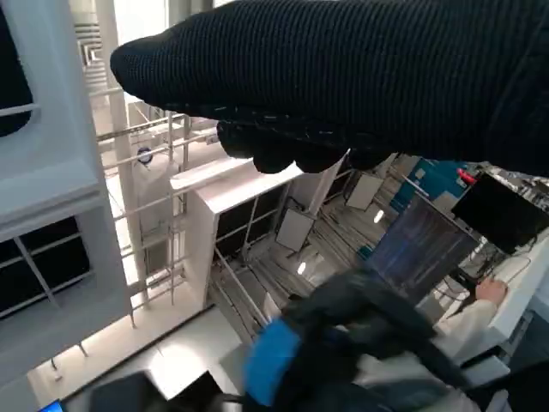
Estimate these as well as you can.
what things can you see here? monitors, white frames with dark panels, metal rails, a desk, a person's hand, black ribbed fingers
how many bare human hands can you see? there's one, over on the right.
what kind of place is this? an indoor lab or workshop
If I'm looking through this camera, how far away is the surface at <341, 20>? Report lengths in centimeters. 6
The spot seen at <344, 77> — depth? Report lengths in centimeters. 6
